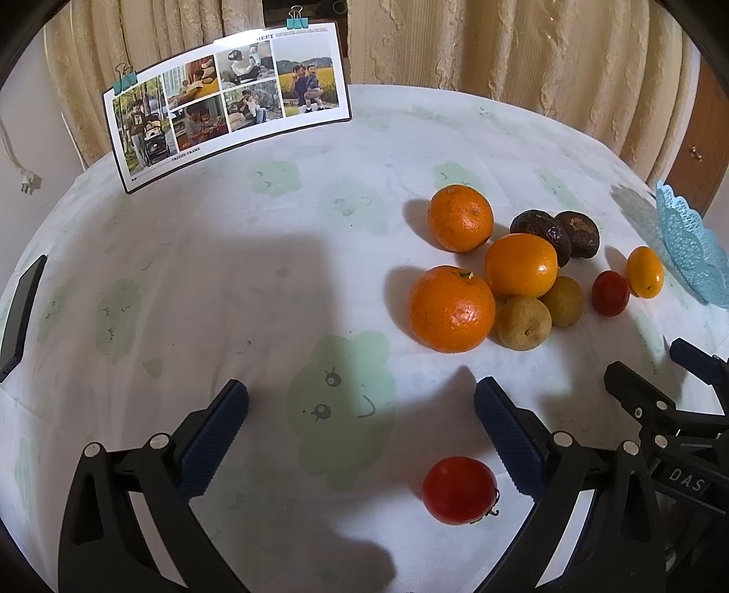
Which of these two is further from the camera: the surface at <338, 373>, the surface at <347, 475>?
the surface at <338, 373>
Camera distance of the surface at <417, 358>?
around 0.12 m
What's the as-the-crow-flies distance from the surface at <417, 358> to the surface at <574, 401>?
around 0.09 m
How much greater is the camera distance to the surface at <274, 211> than to the surface at <508, 345>?
around 0.07 m
Work out how far the surface at <274, 211> is from the surface at <459, 72>.
around 0.68 m
Is the surface at <574, 401> nearer to the camera than the surface at <459, 72>, or the other way round?
the surface at <574, 401>
